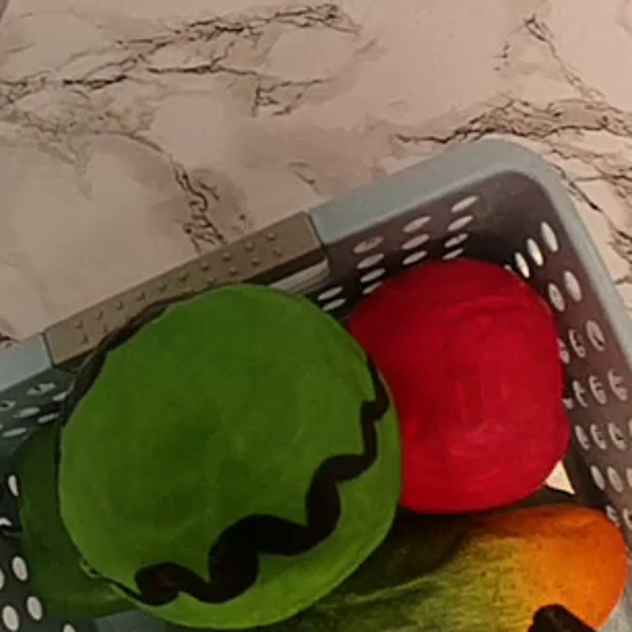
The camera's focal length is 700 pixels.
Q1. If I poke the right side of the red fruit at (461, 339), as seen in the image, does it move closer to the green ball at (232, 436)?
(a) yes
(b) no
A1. a

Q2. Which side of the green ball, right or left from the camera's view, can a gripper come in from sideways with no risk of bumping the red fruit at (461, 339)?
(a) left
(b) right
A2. a

